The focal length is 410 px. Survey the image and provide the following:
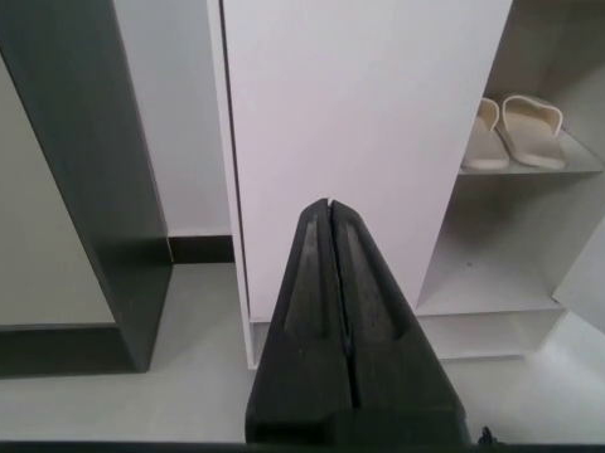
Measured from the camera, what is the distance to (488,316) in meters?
0.617

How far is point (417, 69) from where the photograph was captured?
0.339 meters

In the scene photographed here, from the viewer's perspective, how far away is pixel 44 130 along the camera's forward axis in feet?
1.162

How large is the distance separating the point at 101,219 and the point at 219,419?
0.308 meters

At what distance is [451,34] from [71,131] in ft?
1.166

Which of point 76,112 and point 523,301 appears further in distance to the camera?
point 523,301

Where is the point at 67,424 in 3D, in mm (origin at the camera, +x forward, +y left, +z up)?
(539, 315, -266)

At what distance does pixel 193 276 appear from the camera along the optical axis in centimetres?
74.1

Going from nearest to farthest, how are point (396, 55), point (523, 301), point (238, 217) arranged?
point (396, 55) < point (238, 217) < point (523, 301)

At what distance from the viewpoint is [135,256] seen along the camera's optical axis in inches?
22.33

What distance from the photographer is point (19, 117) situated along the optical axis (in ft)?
1.117

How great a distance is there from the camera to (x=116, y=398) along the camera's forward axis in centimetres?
56.7

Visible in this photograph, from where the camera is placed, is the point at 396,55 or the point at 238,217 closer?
the point at 396,55

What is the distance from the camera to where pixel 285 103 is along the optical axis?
0.349m

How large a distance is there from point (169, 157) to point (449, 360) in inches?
21.22

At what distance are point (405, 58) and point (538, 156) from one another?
232 mm

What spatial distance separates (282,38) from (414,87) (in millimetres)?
117

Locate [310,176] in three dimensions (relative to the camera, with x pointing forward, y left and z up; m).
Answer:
(0.398, -0.008, 0.048)

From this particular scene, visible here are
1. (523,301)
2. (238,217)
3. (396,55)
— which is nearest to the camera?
(396,55)

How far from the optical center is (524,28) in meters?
0.561

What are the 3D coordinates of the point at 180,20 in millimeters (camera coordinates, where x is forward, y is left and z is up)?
(523, 155, 263)

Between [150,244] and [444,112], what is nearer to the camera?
[444,112]

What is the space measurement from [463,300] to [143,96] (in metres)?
0.531
